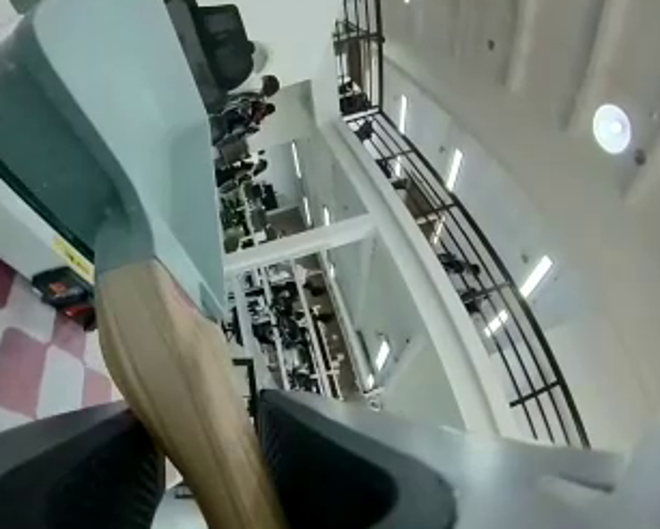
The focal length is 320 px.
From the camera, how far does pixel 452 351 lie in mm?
3693

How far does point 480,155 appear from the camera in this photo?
253.15 inches

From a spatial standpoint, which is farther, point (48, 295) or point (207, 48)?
point (207, 48)

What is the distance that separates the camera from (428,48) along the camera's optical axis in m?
6.961

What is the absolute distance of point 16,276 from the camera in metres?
0.235

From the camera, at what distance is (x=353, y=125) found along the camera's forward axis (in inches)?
245.42

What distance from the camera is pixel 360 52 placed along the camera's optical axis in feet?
16.880

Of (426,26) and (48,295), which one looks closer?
(48,295)

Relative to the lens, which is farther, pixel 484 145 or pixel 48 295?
pixel 484 145

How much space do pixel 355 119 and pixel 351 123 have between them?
132 millimetres

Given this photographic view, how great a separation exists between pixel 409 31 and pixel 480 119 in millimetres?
3032

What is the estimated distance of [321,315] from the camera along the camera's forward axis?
14.731ft

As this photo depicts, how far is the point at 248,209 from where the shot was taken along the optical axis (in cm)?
697.8

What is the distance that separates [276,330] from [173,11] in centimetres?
360.0

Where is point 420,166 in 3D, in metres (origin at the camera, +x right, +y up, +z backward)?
(1.585, 1.629, -5.617)

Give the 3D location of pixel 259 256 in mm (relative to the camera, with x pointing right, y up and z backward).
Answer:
(-943, 99, -4341)

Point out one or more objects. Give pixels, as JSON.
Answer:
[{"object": "pan", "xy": [102, 106]}, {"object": "handle", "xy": [173, 385]}]

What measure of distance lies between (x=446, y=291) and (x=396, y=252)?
773 mm
